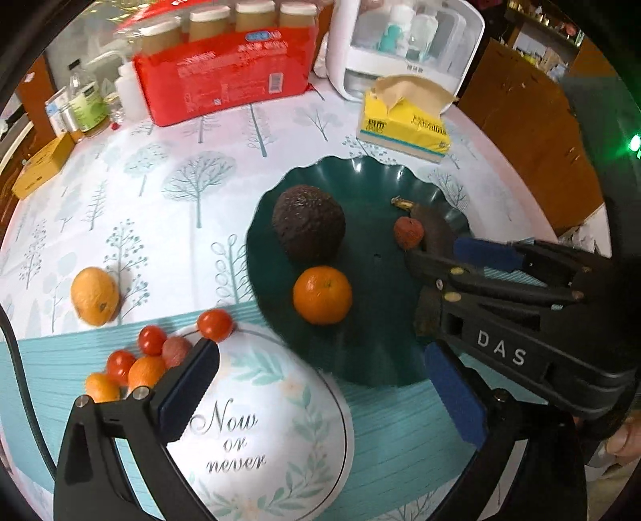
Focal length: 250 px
Which do you think is wider in real life, the orange @ (321,291) or the avocado? Answer: avocado
The direction from the avocado to the dark green scalloped plate @ (372,348) in the image: down or up? Answer: down
